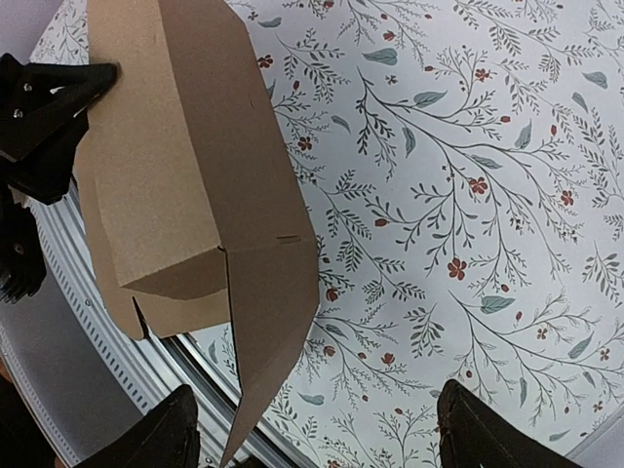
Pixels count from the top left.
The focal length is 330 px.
To point directly at the cardboard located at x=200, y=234, which way does the arm need to shift in the wrist camera view, upward or downward?
Up.
Would the hand remain short of the cardboard following a 10 cm forward move along its axis? Return a boolean.
False
Lateral offset direction of the cardboard relative to the TCP: left or right?
Left.
